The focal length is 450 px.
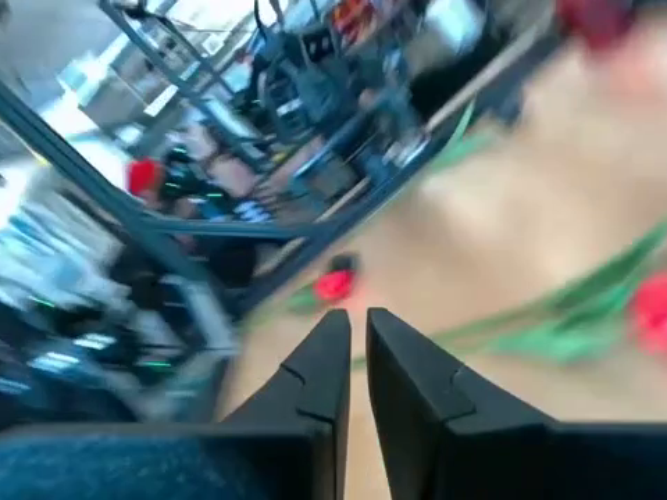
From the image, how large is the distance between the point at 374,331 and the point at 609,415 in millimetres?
203

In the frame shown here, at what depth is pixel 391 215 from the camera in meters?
0.657

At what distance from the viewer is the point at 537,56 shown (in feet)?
2.146

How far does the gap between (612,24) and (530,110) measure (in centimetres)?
13.2

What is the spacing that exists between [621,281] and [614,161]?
0.130 meters

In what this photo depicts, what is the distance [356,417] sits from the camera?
1.266 feet

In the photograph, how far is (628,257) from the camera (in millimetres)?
292

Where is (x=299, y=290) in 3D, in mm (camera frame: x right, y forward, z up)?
(-56, 729, -66)

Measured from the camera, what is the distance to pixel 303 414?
0.058 m

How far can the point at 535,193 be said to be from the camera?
16.45 inches

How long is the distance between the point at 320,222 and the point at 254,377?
290 millimetres

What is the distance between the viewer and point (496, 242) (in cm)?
41.2

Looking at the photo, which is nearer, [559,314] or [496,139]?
[559,314]

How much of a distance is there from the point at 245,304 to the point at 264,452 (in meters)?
0.809

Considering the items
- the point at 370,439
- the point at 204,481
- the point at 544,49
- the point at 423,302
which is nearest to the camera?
the point at 204,481

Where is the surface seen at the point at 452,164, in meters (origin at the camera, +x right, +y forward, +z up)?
(0.161, 0.618, 0.116)

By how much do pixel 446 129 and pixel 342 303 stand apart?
0.339m

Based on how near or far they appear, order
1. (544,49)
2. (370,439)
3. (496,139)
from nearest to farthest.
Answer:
1. (370,439)
2. (496,139)
3. (544,49)

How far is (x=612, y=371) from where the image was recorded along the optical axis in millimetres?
249

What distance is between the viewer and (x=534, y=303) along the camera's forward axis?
0.326m

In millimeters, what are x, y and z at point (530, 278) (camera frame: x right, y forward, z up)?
(149, 348, -22)

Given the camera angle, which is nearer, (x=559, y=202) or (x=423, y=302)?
(x=559, y=202)

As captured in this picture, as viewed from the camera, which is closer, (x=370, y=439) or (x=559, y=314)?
(x=559, y=314)
